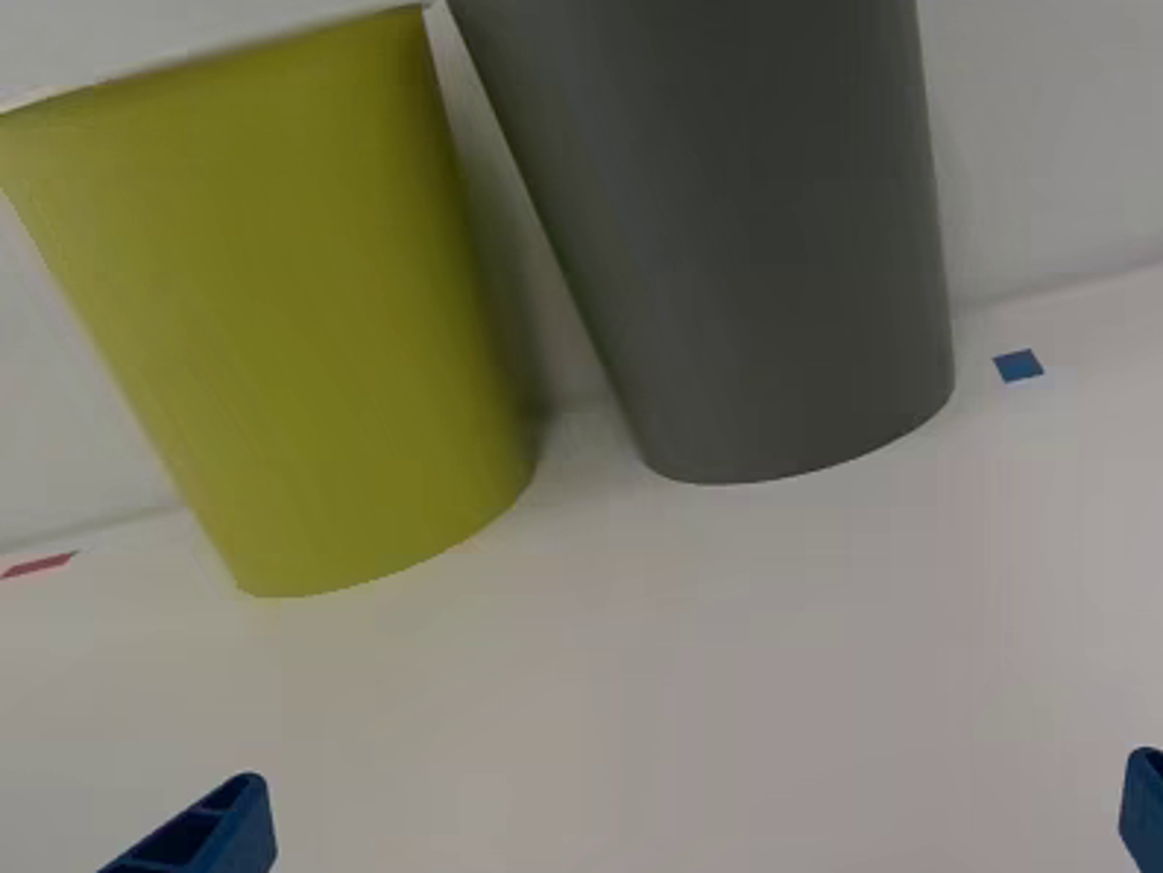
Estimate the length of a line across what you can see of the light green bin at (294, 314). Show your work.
True size: about 22.7 cm
Edge pixels: (198, 59), (362, 582)
Apparent size = sqrt((362 - 198)^2 + (582 - 59)^2) = 548 px
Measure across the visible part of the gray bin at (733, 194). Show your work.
True size: about 16.7 cm
Edge pixels: (556, 248), (930, 131)
Apparent size = sqrt((930 - 556)^2 + (248 - 131)^2) = 392 px
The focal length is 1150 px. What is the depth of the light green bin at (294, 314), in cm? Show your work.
Depth = focal length * true size / apparent size = 1150 * 22.7 / 548 = 47.6 cm
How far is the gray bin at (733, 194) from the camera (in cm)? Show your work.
Depth = focal length * true size / apparent size = 1150 * 16.7 / 392 = 49.0 cm
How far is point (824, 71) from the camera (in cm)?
43.8
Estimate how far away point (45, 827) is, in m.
0.394
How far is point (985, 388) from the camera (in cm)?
53.7
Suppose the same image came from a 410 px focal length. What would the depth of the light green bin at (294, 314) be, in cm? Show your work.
Depth = focal length * true size / apparent size = 410 * 22.7 / 548 = 17.0 cm
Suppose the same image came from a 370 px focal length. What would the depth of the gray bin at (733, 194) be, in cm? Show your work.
Depth = focal length * true size / apparent size = 370 * 16.7 / 392 = 15.8 cm
